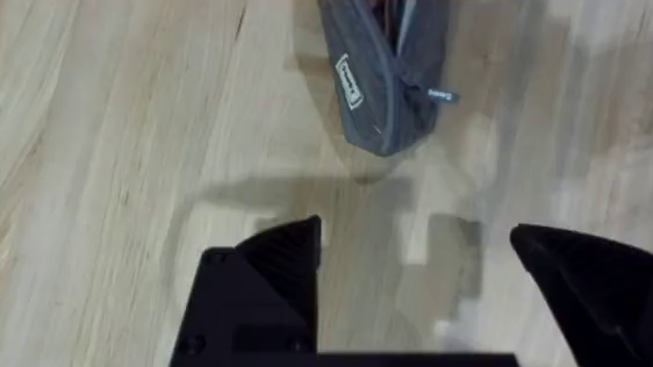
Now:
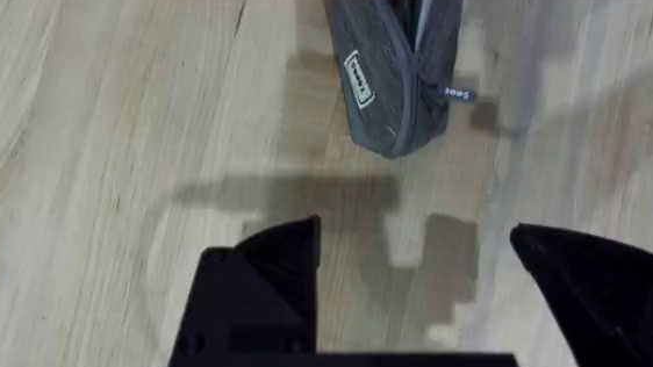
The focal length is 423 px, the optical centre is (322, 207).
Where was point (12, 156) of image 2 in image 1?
[31, 154]
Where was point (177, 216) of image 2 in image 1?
[182, 211]
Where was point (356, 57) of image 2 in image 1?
[346, 60]
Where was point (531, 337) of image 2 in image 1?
[518, 330]
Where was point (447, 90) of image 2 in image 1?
[430, 91]
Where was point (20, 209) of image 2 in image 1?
[37, 203]
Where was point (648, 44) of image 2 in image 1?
[638, 45]
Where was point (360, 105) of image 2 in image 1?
[351, 105]
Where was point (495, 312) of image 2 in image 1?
[483, 305]
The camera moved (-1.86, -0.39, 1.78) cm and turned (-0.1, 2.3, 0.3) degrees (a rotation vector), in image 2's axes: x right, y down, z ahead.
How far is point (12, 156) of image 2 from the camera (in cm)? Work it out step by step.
Match in image 1: (31, 154)
Lens distortion: small
With the camera's turn undone = (31, 154) rotated by (0.1, -2.3, -0.3) degrees = (5, 153)
Disparity in x = 5 - 12 = -7 px, too small to triangulate
Estimated depth ~ 33.0 cm
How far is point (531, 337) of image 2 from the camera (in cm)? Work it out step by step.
Match in image 1: (518, 330)
Lens distortion: small
With the camera's turn undone = (518, 330) rotated by (0.1, -2.3, -0.3) degrees = (498, 326)
Disparity in x = 498 - 531 = -33 px
Pixels from centre = 498 - 322 = 176 px
Depth = (focal length * move right - pixels from centre * move ahead) / disparity = (423 * (-1.86) - 176 * 1.78) / (-33) = (-786.78 - 313.28) / (-33) = -1100.06 / (-33) = 33.3 cm
